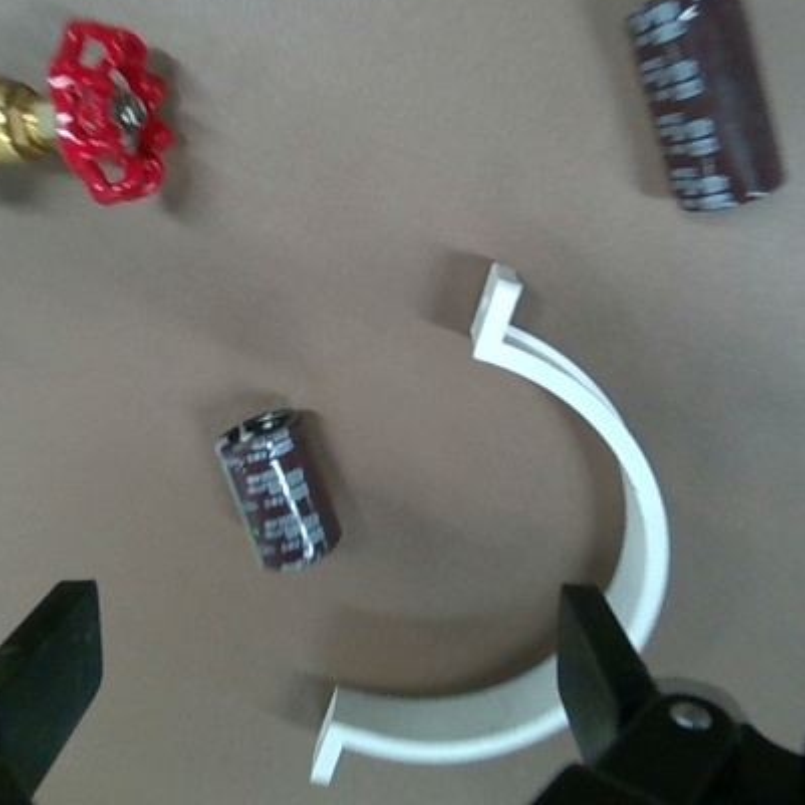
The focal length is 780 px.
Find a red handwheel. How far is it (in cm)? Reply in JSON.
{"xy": [79, 111], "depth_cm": 20.3}
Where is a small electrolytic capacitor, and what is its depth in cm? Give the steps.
Location: (276, 490)
Endpoints: (255, 418), (305, 567)
Span in the image = sqrt((305 - 255)^2 + (567 - 418)^2) = 157 px
Physical span ≈ 5.2 cm
Distance = focal length * physical span / span in the image = 780 * 5.2 / 157 = 25.8 cm
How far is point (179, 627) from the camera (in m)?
0.301
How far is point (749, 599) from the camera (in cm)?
28.4
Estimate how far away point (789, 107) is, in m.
0.238
